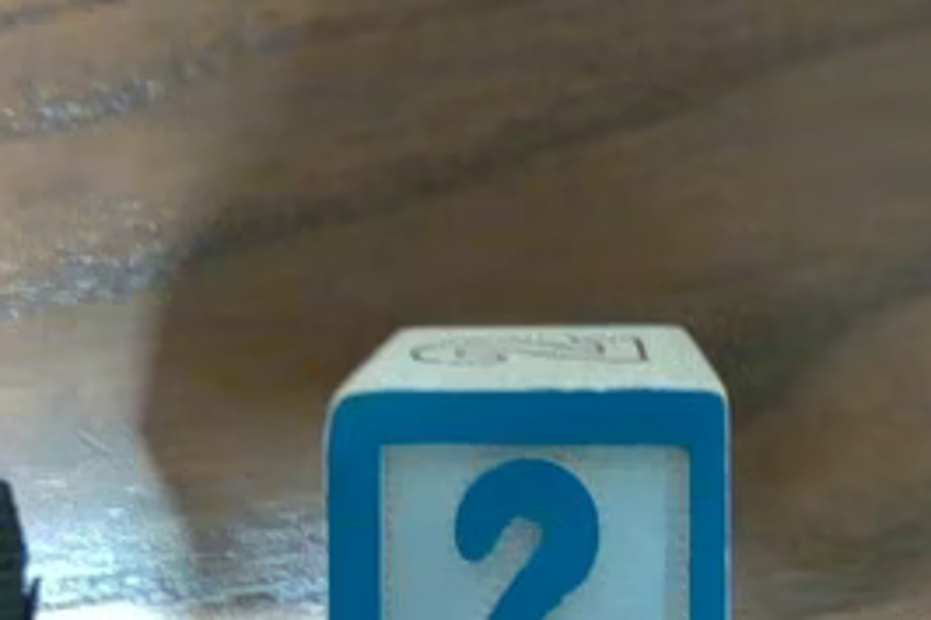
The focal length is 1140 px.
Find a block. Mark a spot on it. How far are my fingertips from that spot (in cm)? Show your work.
Where the fingertips would meet: at (512, 563), depth: about 9.5 cm
Block: at (519, 443), depth: about 8.2 cm
Forward = object depth - fingertip depth = 8.2 - 9.5 = -1.3 cm
Right of the fingertips: about 0.1 cm
Down from the fingertips: about -1.3 cm
Total distance = sqrt(forward^2 + right^2 + down^2) = sqrt((-1.3)^2 + 0.1^2 + (-1.3)^2) = 1.8 cm
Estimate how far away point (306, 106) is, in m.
0.114
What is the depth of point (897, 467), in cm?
11.0
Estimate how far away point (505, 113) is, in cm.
11.3
